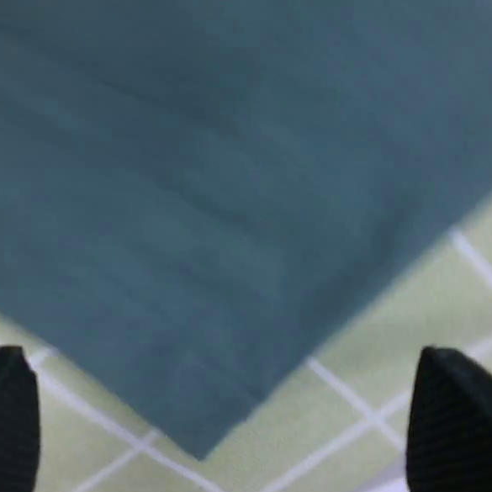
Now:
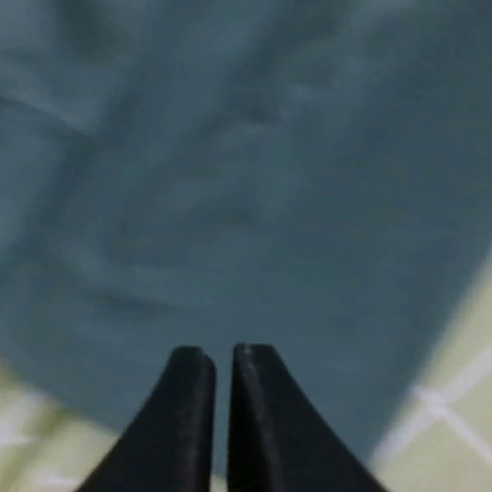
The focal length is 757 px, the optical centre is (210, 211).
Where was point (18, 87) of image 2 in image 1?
out of view
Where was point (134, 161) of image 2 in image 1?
out of view
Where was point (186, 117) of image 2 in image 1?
out of view
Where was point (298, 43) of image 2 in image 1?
out of view
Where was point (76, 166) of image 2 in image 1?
out of view
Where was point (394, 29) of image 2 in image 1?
out of view
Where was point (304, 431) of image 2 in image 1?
on the gripper
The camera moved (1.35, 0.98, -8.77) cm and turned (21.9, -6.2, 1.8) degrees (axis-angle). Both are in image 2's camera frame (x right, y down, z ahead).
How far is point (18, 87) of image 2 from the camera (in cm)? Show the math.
Same point in image 1: out of view, so can't triangulate
Estimated depth ≈ 22.4 cm
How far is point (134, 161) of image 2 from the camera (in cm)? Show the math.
Same point in image 1: out of view, so can't triangulate
Estimated depth ≈ 22.7 cm
